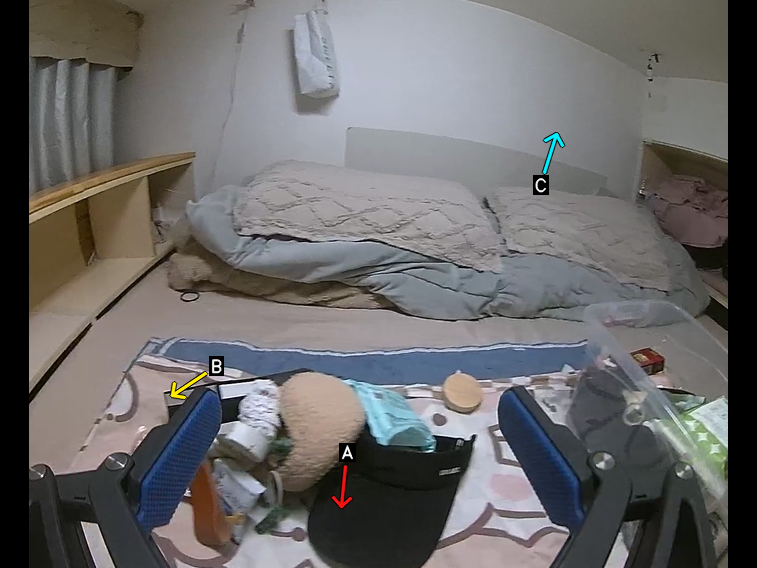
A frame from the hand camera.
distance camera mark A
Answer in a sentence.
That's 306 mm.
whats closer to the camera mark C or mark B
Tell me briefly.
Closer: mark B
